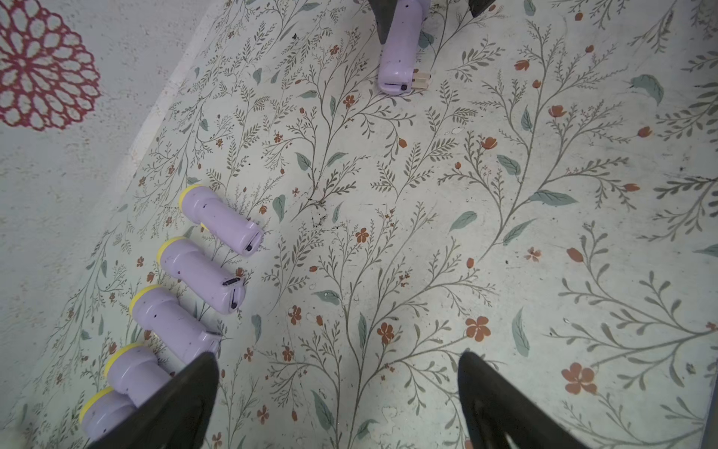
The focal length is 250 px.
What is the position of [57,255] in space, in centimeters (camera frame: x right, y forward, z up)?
(-49.7, 43.7, -5.4)

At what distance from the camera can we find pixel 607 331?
0.17 metres

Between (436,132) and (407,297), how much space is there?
15.7 cm

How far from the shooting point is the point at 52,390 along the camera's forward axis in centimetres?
40.2

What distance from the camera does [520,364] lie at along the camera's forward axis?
0.603 ft

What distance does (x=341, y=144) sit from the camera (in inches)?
11.80

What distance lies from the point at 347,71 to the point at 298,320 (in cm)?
29.0

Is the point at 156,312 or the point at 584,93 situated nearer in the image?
the point at 584,93

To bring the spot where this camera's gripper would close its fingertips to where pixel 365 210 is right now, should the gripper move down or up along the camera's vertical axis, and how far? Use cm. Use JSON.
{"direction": "up", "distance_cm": 6.2}

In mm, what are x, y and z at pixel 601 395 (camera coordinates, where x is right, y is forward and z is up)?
(169, 164, -105)

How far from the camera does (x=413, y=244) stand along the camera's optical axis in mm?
237

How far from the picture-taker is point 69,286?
45.8 cm

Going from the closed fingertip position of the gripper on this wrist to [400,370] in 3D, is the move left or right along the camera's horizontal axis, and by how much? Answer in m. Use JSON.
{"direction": "right", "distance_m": 0.050}

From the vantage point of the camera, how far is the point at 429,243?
232 millimetres

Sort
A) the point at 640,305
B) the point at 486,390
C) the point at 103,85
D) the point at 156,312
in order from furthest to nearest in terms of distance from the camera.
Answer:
the point at 103,85
the point at 156,312
the point at 640,305
the point at 486,390

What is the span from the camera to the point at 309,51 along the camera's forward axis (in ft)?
1.20

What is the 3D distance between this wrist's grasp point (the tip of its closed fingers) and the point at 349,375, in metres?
0.16

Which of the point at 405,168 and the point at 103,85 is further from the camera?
the point at 103,85

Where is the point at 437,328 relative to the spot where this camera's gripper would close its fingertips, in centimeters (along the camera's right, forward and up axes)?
(8.0, 11.6, -3.3)

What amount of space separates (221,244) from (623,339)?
15.25 inches

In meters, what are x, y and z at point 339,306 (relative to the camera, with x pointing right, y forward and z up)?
(-0.003, 0.250, -0.079)

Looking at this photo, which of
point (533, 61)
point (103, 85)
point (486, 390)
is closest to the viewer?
point (486, 390)

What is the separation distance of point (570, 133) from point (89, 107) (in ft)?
2.15

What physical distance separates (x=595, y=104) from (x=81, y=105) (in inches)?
26.49

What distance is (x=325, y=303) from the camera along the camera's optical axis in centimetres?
25.7

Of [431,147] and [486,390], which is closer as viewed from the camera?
[486,390]

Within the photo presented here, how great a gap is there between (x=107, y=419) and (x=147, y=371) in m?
0.06
